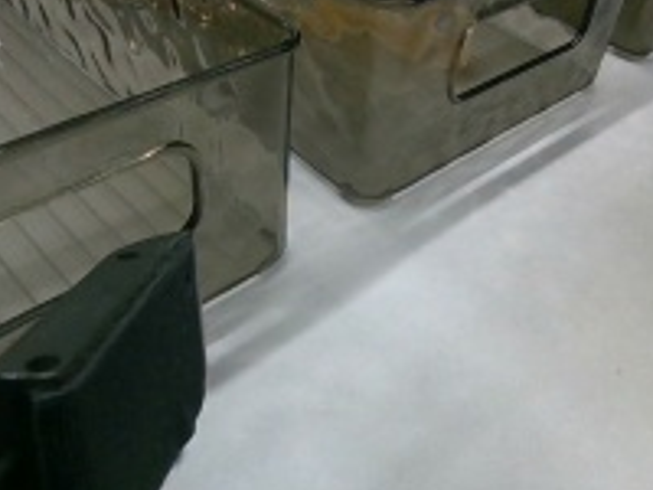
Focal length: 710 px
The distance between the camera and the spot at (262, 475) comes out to 18 cm.
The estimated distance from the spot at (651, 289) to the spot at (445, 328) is 7 cm.
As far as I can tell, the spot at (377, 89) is 21 cm from the camera.
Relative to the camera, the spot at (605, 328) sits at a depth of 21 cm.
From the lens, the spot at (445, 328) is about 21 cm away.
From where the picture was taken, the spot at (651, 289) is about 23 cm away.
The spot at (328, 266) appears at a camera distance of 23 cm.
